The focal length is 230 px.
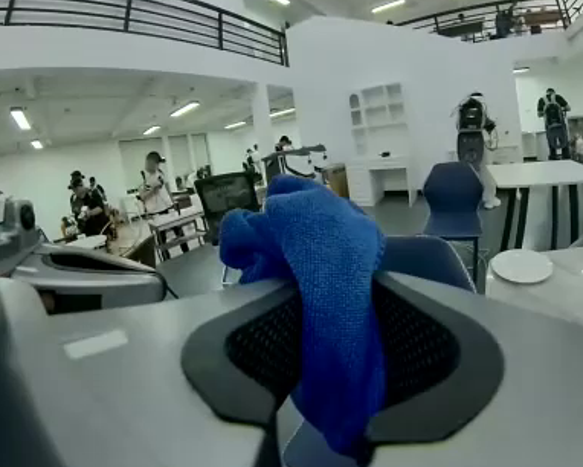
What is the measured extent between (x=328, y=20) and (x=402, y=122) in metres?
2.405

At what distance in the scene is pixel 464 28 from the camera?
8.440ft

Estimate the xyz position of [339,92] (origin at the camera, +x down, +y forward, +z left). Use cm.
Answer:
(-239.4, 338.9, -74.9)

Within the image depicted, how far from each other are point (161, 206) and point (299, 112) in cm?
295.2

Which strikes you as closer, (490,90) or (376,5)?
(490,90)

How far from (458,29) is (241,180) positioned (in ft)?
17.279

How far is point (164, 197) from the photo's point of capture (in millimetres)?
3418

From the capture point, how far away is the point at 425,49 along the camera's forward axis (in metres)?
2.280

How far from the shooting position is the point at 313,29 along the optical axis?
10.530 feet

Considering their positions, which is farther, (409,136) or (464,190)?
(409,136)

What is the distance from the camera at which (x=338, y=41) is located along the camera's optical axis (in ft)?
9.937

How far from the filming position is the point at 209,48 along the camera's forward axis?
9.140 feet

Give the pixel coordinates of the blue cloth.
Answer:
(322, 287)

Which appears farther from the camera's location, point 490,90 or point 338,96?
point 338,96

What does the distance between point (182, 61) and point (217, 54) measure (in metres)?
0.633

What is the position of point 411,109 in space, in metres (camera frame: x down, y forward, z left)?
(-1.819, 2.781, -1.764)

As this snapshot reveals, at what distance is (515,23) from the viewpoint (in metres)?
1.922

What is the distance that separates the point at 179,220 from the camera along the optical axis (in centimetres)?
301.7
